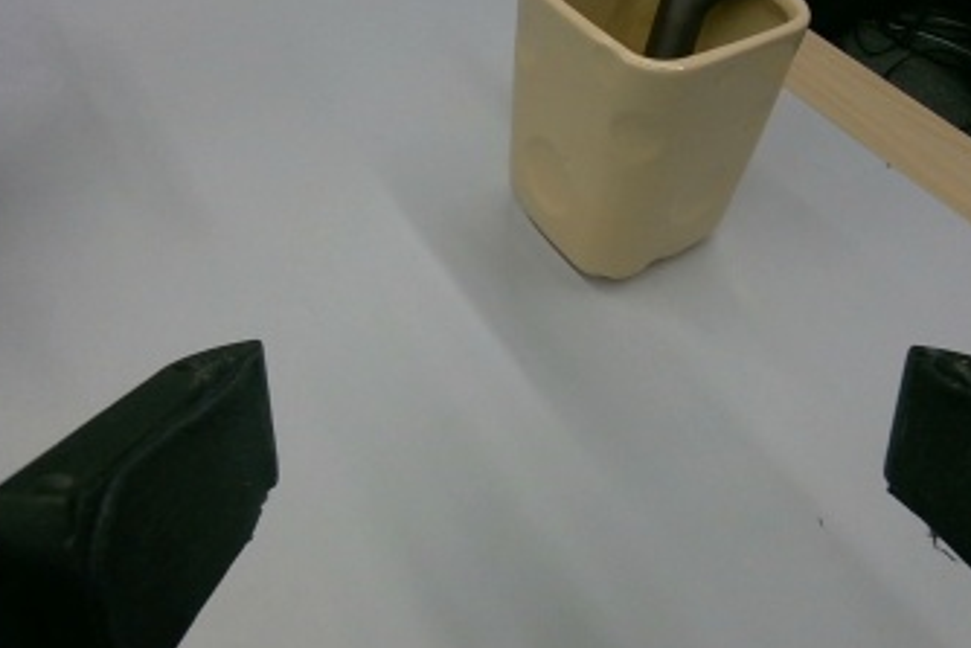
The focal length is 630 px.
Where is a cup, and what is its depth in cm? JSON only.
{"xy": [635, 126], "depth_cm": 20.5}
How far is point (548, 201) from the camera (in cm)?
26.8
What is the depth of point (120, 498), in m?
0.056
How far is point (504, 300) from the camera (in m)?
0.273
